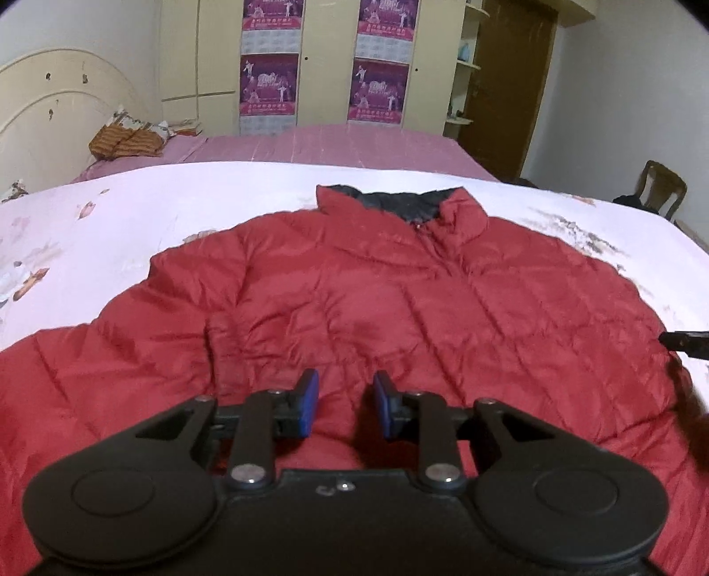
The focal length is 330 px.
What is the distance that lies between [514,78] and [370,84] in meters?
1.367

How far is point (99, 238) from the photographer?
0.846ft

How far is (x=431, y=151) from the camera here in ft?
4.676

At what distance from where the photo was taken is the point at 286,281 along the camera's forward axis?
0.213m

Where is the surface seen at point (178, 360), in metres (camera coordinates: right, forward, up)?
(-0.089, 0.159, -0.034)

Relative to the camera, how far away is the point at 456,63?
73.20 inches

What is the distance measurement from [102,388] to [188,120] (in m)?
2.186

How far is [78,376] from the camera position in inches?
5.15

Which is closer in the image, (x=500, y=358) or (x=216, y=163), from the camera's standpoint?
(x=500, y=358)

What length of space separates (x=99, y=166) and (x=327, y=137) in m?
1.051

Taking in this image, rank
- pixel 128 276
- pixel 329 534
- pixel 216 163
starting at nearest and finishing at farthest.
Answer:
pixel 329 534, pixel 128 276, pixel 216 163

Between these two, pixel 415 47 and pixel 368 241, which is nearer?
pixel 368 241

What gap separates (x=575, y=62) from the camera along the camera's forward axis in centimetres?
171.7

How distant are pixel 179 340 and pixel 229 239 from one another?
0.101m

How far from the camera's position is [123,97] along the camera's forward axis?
3.796 ft

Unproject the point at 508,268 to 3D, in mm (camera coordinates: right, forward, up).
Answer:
(141, 264, 24)

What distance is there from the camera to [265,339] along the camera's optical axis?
7.12 inches

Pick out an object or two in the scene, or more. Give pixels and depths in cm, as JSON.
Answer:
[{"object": "red jacket", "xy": [377, 310], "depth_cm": 20.9}]
